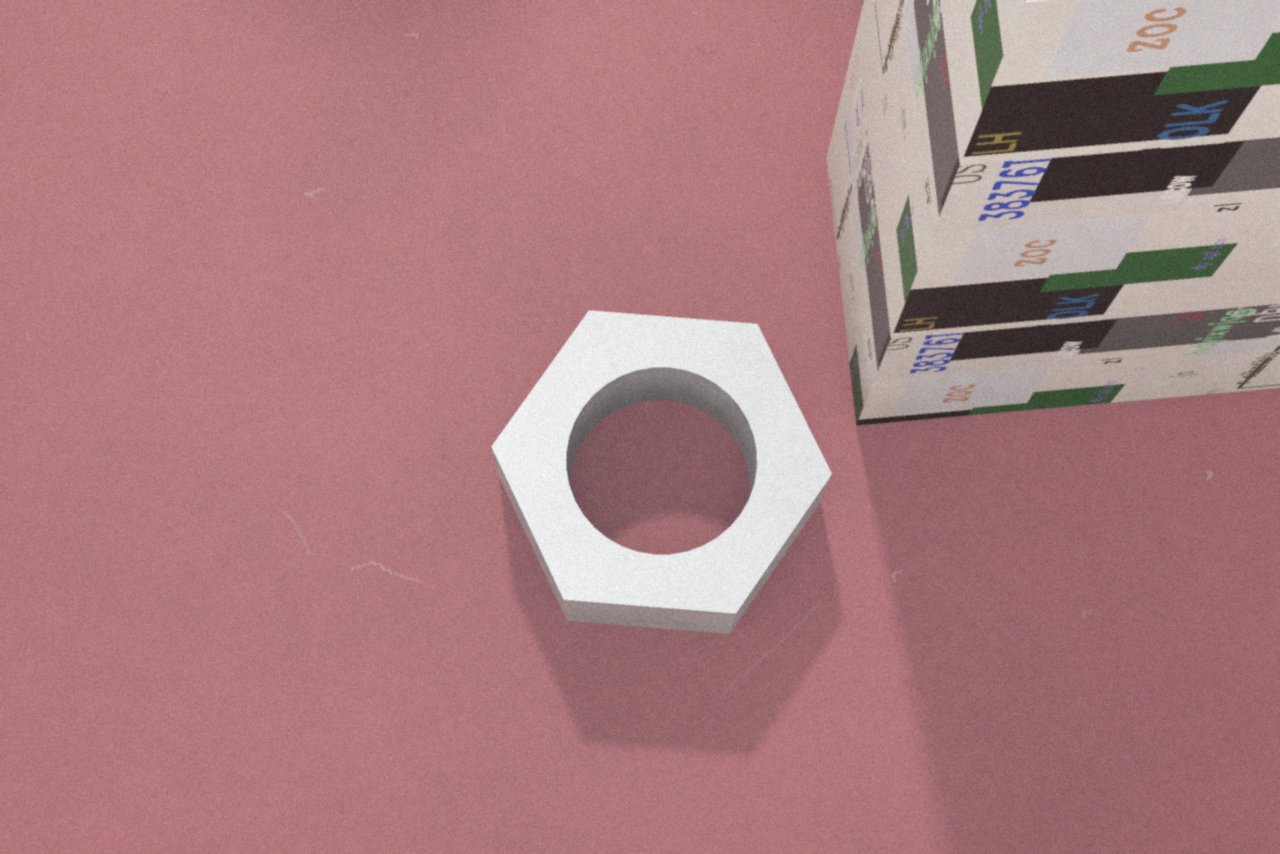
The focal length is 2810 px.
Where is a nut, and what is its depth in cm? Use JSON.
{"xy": [701, 380], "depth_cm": 37.1}
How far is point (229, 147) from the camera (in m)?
0.395
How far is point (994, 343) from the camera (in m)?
0.345
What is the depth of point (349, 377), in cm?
38.9
